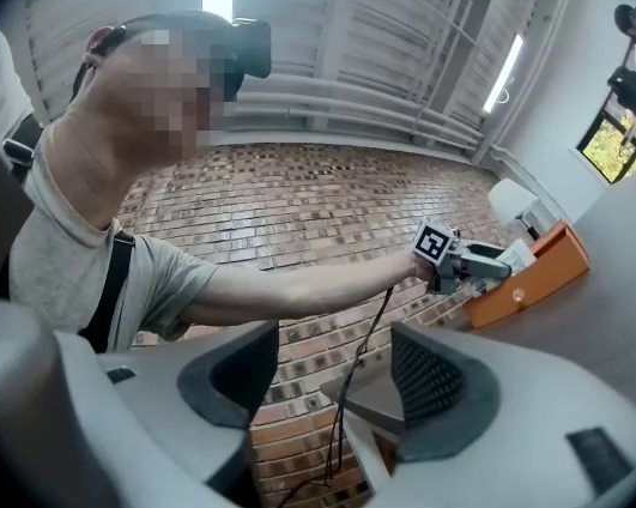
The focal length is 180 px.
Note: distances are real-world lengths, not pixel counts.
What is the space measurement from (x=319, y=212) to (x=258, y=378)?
33.22 inches

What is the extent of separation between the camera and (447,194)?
1.23 metres

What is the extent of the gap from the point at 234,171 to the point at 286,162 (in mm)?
325

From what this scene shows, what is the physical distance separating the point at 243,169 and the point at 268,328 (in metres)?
1.08

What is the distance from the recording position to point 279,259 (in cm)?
72.5

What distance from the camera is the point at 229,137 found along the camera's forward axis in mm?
1071

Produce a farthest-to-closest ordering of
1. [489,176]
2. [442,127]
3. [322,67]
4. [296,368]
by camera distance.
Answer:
[489,176]
[442,127]
[322,67]
[296,368]

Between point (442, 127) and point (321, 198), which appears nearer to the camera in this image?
point (321, 198)

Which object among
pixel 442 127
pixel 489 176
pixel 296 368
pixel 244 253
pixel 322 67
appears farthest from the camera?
pixel 489 176

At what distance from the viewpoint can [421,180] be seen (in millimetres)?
1242

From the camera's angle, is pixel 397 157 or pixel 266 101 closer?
pixel 266 101

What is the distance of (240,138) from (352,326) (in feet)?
4.44

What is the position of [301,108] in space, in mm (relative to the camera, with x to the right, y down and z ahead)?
(-135, -1042, 1066)

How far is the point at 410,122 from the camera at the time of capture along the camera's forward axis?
4.247 feet

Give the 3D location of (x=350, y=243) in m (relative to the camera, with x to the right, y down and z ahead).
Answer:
(0.149, -0.046, 0.822)

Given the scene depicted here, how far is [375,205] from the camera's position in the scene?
984 millimetres

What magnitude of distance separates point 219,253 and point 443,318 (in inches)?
39.86

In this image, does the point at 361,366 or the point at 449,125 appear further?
the point at 449,125

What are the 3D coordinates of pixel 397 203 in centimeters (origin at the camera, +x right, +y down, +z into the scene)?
(49.2, -31.3, 103.3)

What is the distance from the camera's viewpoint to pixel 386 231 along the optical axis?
2.938ft

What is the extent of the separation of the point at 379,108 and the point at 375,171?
1.906 feet

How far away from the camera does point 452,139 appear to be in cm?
153.6

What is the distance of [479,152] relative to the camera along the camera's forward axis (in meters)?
1.66
